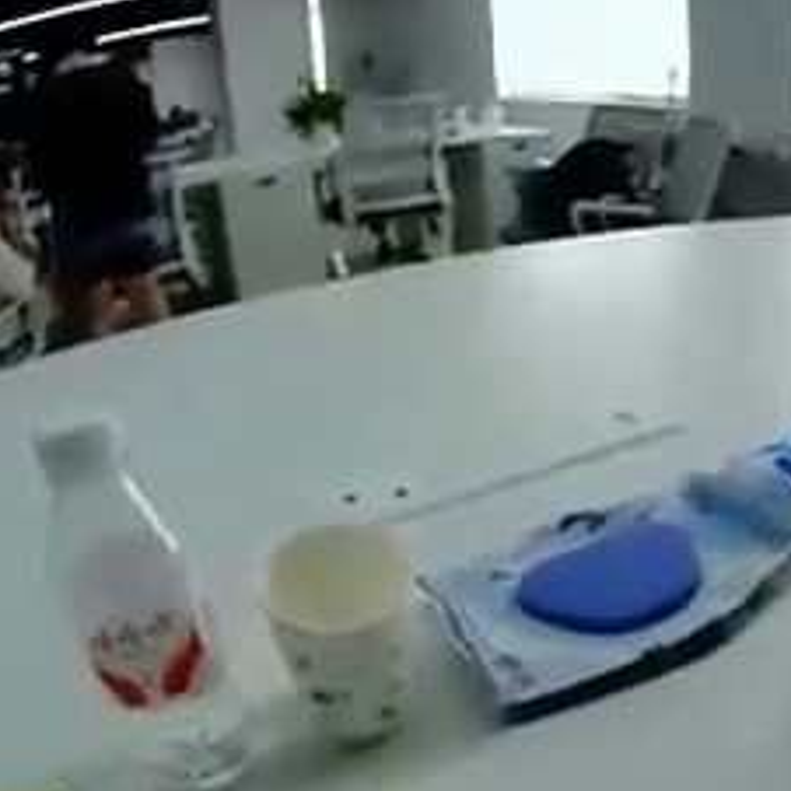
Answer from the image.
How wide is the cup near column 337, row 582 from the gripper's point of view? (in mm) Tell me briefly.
Around 55 mm, I'd say.
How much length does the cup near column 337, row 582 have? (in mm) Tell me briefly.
96 mm.
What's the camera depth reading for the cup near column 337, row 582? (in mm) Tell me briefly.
Depth: 330 mm.
